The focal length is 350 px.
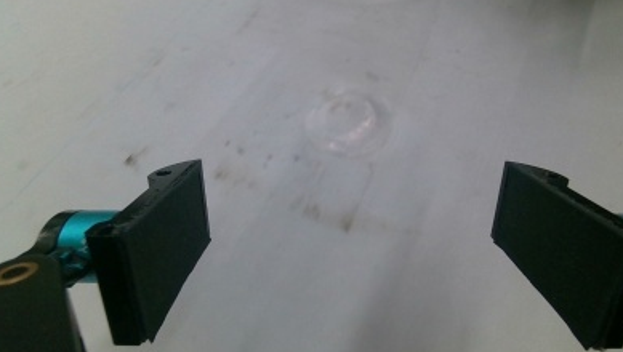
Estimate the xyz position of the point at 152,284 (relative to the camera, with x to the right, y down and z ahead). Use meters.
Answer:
(-0.034, 0.023, 0.075)

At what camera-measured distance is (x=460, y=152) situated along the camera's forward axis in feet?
0.604

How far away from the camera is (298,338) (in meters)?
0.141

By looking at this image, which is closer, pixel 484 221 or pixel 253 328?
pixel 253 328

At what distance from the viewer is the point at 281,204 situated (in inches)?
6.77

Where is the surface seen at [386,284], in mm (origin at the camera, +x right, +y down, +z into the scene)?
(33, 47, 151)

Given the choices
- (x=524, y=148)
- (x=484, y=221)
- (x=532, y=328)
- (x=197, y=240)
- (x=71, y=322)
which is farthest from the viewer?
(x=524, y=148)

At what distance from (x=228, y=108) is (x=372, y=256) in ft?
0.388

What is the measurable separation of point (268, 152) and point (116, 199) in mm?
80

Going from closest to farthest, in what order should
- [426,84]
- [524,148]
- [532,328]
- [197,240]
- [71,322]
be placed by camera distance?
[71,322] < [197,240] < [532,328] < [524,148] < [426,84]

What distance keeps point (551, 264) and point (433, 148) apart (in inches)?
4.44

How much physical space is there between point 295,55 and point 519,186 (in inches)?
6.75

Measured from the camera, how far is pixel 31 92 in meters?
0.217

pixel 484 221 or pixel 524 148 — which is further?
pixel 524 148

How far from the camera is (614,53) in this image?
0.220 meters

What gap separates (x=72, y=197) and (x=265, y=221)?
10.0 centimetres

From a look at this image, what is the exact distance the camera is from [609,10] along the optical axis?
242 mm

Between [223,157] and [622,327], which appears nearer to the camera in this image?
[622,327]

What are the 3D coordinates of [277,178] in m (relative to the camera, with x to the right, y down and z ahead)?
(-0.017, 0.001, 0.179)

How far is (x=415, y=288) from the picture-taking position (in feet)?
0.489

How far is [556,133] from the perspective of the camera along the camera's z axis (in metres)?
0.189

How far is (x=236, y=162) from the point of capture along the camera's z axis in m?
0.186

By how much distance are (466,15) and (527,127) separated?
4.02 inches
